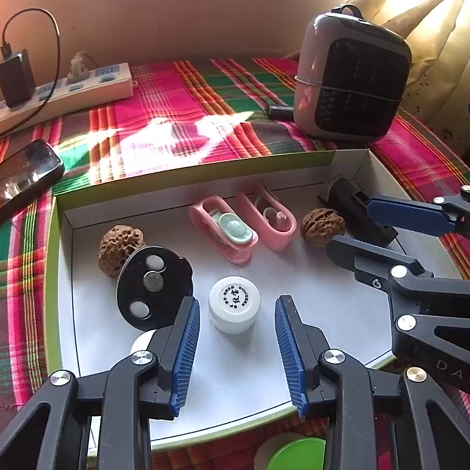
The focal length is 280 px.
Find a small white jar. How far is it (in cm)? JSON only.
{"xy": [235, 304], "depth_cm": 13.6}
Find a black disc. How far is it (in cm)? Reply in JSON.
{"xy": [152, 287], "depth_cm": 12.9}
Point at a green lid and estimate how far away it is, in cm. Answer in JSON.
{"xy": [294, 468], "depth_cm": 8.2}
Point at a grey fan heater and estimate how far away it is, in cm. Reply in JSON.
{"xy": [350, 76], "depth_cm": 20.7}
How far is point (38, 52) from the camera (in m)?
0.292
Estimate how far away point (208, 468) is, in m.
0.100
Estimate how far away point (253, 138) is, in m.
0.258
